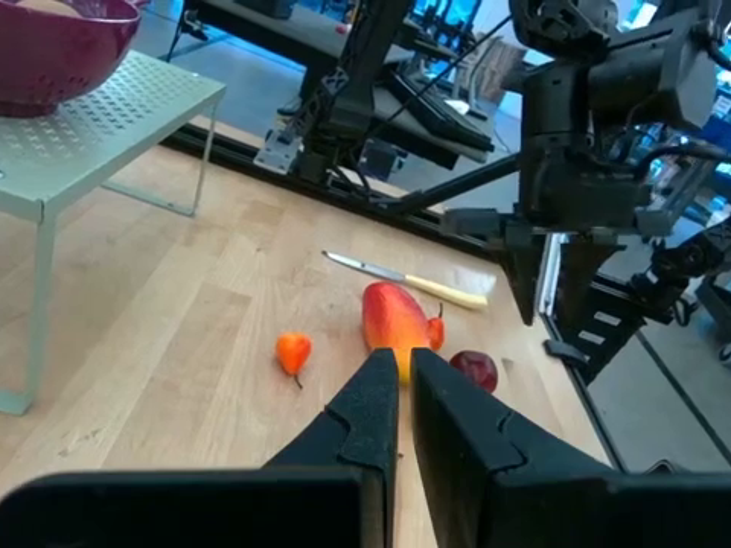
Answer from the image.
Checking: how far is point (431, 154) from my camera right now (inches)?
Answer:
That's 43.6 in.
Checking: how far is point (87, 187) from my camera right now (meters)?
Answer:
0.272 m.
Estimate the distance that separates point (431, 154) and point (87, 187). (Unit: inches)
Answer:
~36.0 in
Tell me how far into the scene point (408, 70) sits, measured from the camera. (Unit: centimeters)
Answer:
Approximately 133.8 cm.
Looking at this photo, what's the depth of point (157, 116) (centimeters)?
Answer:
Roughly 37.1 cm.
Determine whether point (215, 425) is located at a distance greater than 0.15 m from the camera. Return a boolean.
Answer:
true
